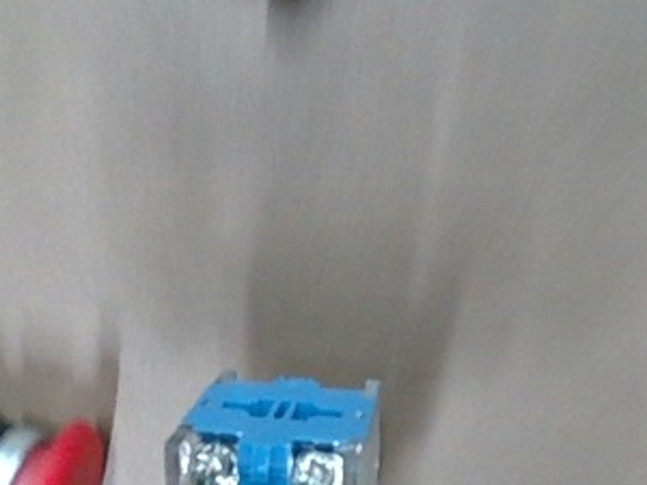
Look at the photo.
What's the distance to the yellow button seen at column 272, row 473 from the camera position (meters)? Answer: The yellow button seen at column 272, row 473 sits about 0.120 meters away.
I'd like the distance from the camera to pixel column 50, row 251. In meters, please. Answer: Approximately 0.194 meters.
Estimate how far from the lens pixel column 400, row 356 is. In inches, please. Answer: About 7.6 inches.
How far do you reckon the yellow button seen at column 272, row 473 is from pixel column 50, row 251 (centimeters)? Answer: I get 9.7 centimeters.
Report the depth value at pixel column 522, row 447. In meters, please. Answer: Depth: 0.197 meters.
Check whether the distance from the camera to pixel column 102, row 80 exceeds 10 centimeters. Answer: Yes
